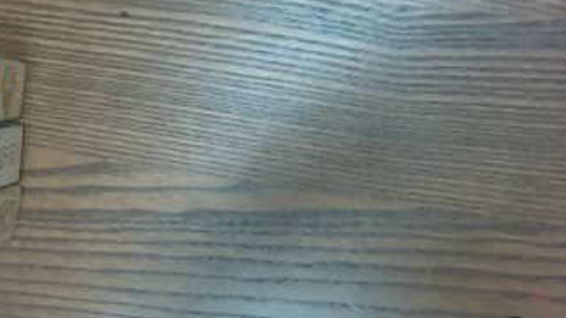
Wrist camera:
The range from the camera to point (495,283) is 10.9 inches.
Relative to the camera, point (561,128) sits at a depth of 10.4 inches.
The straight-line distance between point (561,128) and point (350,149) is 3.6 inches.
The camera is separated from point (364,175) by 10.8 inches.
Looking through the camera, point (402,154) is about 10.7 inches away.
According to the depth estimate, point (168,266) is 11.3 inches from the camera.
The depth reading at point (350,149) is 10.7 inches.
